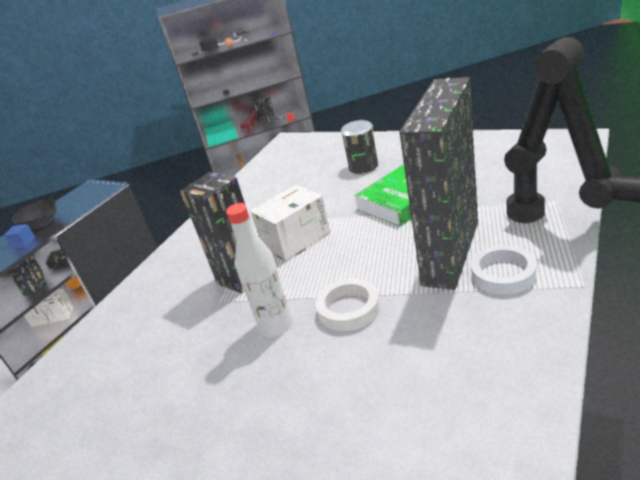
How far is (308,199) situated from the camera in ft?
3.562

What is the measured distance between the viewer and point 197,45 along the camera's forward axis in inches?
116.24

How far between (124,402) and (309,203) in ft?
1.571

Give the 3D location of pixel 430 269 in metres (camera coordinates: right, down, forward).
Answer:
(0.181, 0.048, 0.912)

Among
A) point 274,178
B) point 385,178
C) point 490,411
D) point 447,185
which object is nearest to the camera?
point 490,411

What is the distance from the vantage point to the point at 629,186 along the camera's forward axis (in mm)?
886

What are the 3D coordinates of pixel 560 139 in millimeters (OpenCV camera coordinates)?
(549, -229, 1269)

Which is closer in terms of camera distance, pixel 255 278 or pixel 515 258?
pixel 255 278

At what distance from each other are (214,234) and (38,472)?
17.34 inches

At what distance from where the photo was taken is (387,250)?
104.9cm

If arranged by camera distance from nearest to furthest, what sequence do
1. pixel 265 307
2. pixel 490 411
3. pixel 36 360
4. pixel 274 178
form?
pixel 490 411 < pixel 265 307 < pixel 274 178 < pixel 36 360

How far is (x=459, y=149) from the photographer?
0.873 metres

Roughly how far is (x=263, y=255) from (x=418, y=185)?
0.256 m

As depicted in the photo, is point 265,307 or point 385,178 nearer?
point 265,307

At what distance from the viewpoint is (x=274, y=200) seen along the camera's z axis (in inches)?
43.76

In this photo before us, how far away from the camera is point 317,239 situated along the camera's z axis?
3.669 ft

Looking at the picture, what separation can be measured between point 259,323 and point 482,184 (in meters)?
0.577

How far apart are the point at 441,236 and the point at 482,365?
0.671 feet

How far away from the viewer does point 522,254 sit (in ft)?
3.016

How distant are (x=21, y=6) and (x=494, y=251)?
144.86 inches

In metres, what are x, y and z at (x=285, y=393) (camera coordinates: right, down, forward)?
(-0.050, 0.224, 0.810)

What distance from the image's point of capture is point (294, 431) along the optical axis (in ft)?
2.464

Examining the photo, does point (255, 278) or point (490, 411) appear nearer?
point (490, 411)
